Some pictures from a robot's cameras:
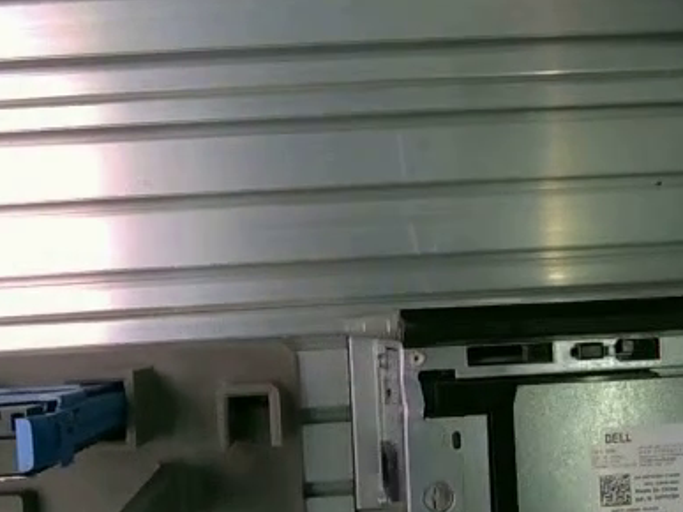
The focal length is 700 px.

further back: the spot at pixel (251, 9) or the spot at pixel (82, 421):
spot at pixel (251, 9)
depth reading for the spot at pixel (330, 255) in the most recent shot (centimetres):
38
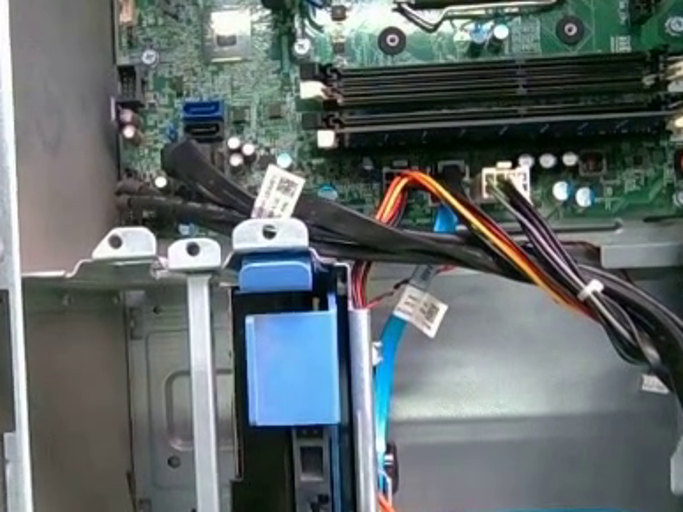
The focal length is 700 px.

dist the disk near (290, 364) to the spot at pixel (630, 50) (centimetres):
23
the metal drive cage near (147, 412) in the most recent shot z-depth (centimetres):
31
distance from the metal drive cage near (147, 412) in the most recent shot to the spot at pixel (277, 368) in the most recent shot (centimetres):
17
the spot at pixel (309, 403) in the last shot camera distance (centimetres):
16
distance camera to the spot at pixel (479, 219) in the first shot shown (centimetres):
39
